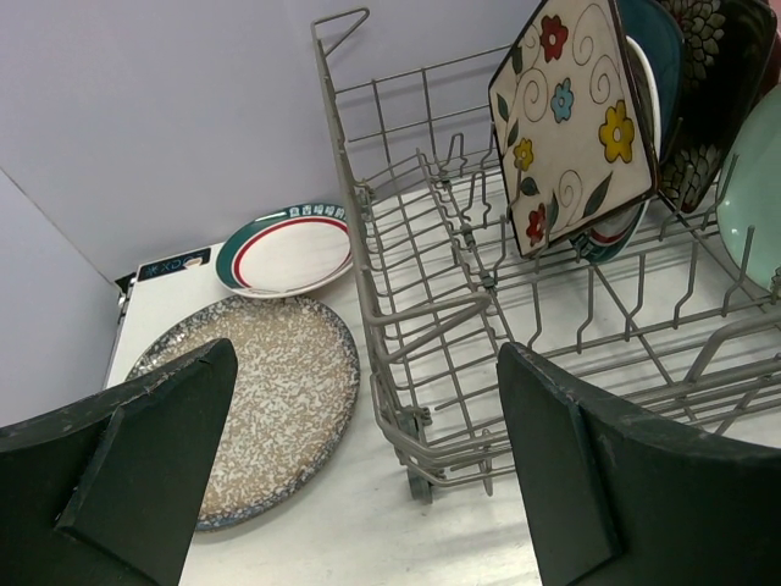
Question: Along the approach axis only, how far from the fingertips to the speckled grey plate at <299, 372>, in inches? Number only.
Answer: 7.0

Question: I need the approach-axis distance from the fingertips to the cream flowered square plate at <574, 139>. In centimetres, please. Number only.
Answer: 28.9

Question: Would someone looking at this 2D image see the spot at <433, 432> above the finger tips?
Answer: no

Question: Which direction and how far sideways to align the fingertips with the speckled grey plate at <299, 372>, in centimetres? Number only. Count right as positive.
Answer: -8.3

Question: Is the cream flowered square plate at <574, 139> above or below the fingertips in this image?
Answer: above

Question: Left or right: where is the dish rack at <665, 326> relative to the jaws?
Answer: right

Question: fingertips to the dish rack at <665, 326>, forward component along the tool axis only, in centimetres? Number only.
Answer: 18.2

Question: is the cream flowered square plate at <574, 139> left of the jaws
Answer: no

